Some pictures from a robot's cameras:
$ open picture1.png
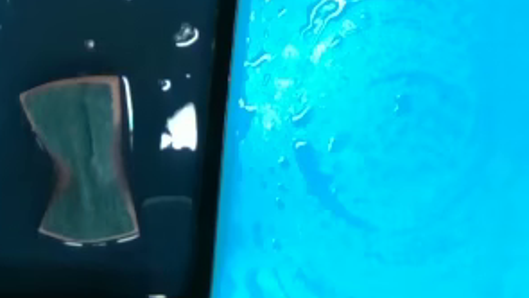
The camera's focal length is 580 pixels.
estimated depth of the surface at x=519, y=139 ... 40.1 centimetres.
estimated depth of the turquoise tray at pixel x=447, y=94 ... 38.8 centimetres.
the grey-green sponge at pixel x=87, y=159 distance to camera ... 32.1 centimetres.
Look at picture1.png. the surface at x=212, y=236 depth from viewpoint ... 33.8 centimetres.
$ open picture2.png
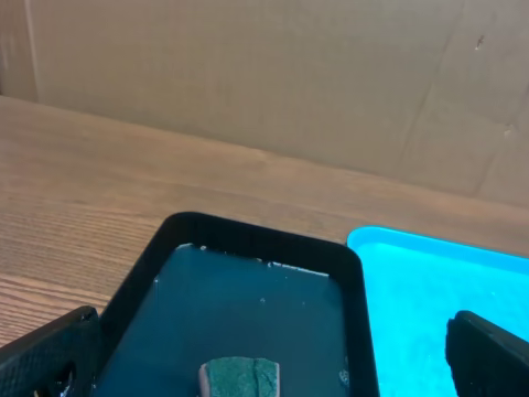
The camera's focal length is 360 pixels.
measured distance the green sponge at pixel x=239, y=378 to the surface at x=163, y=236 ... 15.5 centimetres.
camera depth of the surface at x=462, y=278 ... 39.7 centimetres.
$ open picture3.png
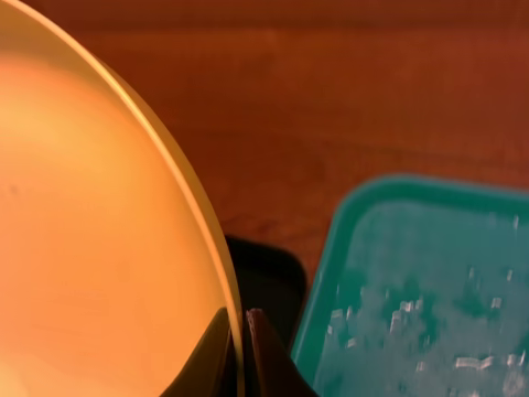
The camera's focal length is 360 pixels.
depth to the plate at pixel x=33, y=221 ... 10.8 centimetres.
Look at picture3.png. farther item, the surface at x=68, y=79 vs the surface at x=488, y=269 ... The surface at x=488, y=269.
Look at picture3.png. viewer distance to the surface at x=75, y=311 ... 10.9 centimetres.
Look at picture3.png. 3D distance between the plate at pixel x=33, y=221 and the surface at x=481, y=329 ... 24.3 centimetres.
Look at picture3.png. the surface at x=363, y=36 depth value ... 37.9 centimetres.
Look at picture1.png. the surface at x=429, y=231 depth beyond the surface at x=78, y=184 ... 6.9 centimetres.
